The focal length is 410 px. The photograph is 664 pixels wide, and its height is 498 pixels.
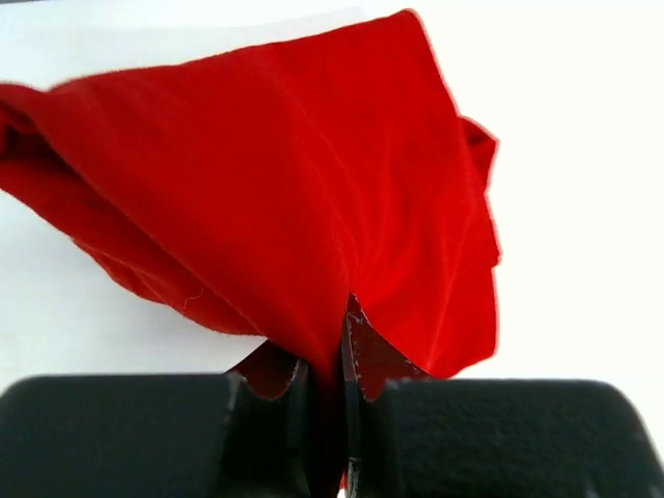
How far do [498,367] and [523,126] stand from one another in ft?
0.558

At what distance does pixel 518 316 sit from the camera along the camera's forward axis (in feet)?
0.932

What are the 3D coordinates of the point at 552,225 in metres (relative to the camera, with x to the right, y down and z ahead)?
(0.165, -0.023, 0.286)

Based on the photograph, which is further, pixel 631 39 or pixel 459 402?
pixel 631 39

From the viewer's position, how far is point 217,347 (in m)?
0.247

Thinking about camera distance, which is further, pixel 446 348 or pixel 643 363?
pixel 643 363

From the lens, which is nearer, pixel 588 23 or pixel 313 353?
pixel 313 353

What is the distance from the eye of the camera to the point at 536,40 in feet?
0.910

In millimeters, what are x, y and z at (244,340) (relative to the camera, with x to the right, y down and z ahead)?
(-49, 51, 250)

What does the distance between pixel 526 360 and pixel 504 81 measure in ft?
0.647

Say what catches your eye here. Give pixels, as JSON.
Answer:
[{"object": "red t-shirt", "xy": [311, 187]}]

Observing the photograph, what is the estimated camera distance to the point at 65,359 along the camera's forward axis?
9.10 inches

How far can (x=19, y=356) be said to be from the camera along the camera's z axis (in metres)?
0.226

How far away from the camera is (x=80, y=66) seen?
0.224 metres

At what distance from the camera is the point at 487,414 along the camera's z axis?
31mm

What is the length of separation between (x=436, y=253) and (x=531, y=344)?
4.90 inches

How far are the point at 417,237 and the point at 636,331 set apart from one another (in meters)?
0.219

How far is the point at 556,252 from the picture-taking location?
288 mm
